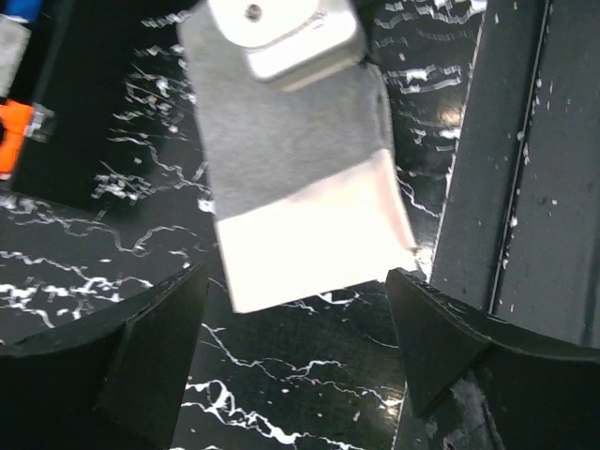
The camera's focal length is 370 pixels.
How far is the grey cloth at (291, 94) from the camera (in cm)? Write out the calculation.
Physical span: about 17.2 cm
Edges: (196, 114), (380, 76)
Apparent span = sqrt((380 - 196)^2 + (114 - 76)^2) = 188 px
Distance from the camera = focal length * physical span / apparent span = 370 * 17.2 / 188 = 33.9 cm
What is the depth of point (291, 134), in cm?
30.8
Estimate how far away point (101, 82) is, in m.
0.363
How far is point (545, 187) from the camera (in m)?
0.235
